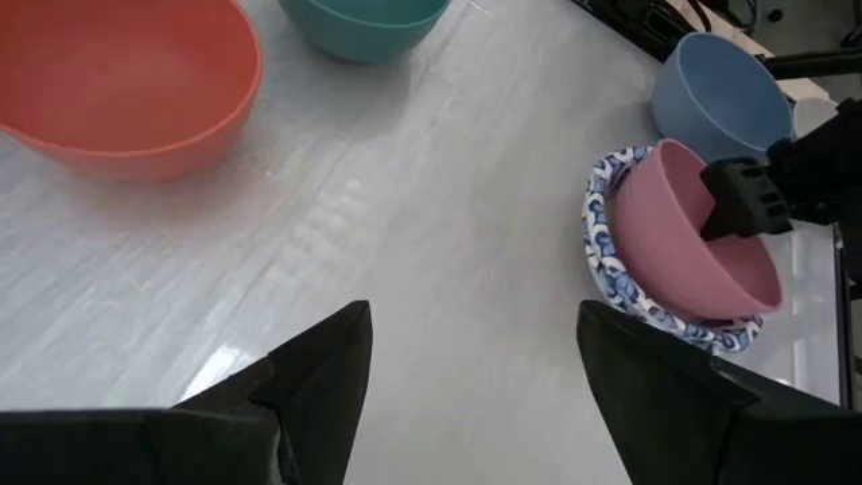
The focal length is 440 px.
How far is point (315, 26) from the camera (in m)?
0.334
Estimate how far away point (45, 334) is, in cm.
24.4
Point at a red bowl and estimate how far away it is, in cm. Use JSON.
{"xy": [129, 73], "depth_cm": 30.5}
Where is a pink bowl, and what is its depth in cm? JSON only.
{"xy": [710, 280], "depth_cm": 28.6}
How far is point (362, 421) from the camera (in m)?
0.280
